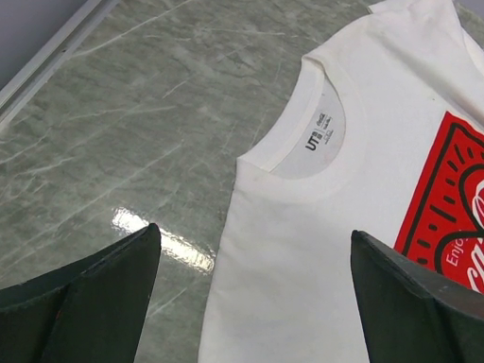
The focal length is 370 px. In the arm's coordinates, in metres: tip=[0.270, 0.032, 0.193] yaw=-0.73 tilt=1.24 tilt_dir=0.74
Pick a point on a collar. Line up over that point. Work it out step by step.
Collar: pixel (318, 133)
Spot straight below the gripper: (202, 282)
Gap right in the image ≈ 0.107 m
Gap up in the image ≈ 0.156 m
Image right, in the arm's axes = (cos(yaw), sin(yaw)) = (cos(-0.73), sin(-0.73)) = (0.745, -0.667)
Image up, in the arm's axes = (-sin(yaw), cos(yaw)) = (0.667, 0.745)
Move = gap right × image right + gap up × image up = 0.107 × (0.745, -0.667) + 0.156 × (0.667, 0.745) = (0.184, 0.045) m
Target = tip + move = (0.270, 0.032) + (0.184, 0.045) = (0.454, 0.077) m
Distance to move = √(0.184² + 0.045²) = 0.189 m
Lined up before the move (within 0.02 m)? 0.189 ≥ 0.02, so no
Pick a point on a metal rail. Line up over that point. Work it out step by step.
Metal rail: pixel (53, 49)
Spot straight below the gripper: (202, 282)
Gap right in the image ≈ -0.158 m
Gap up in the image ≈ 0.211 m
Image right, in the arm's axes = (cos(yaw), sin(yaw)) = (cos(-0.73), sin(-0.73)) = (0.745, -0.667)
Image up, in the arm's axes = (-sin(yaw), cos(yaw)) = (0.667, 0.745)
Move = gap right × image right + gap up × image up = -0.158 × (0.745, -0.667) + 0.211 × (0.667, 0.745) = (0.023, 0.263) m
Target = tip + move = (0.270, 0.032) + (0.023, 0.263) = (0.293, 0.295) m
Distance to move = √(0.023² + 0.263²) = 0.264 m
Lined up before the move (within 0.02 m)? 0.264 ≥ 0.02, so no
